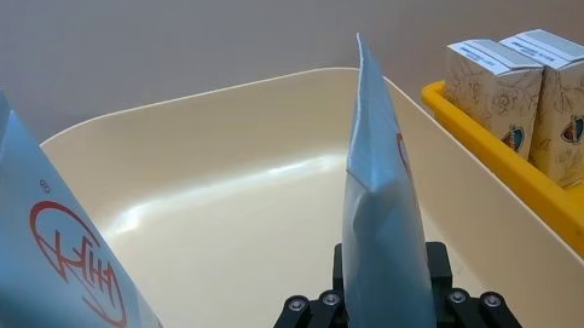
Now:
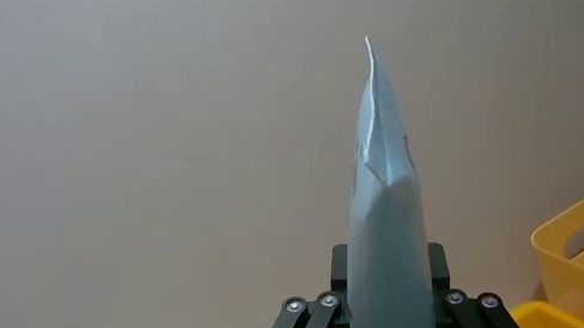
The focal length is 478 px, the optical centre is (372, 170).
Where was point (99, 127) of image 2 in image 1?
out of view
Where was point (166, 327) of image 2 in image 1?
out of view
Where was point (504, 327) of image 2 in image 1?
on the gripper
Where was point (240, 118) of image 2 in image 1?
out of view
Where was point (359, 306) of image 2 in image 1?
moved
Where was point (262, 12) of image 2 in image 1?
out of view
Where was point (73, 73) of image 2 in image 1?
out of view
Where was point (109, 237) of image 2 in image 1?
out of view
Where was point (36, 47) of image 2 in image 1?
out of view
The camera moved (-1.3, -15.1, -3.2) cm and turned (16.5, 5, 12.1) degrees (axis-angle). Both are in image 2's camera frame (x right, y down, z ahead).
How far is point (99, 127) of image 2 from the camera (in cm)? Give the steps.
Same point in image 1: out of view, so can't triangulate
Depth by eye ≈ 30.9 cm
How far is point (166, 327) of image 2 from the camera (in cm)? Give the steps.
Same point in image 1: out of view, so can't triangulate
Depth by eye ≈ 35.3 cm
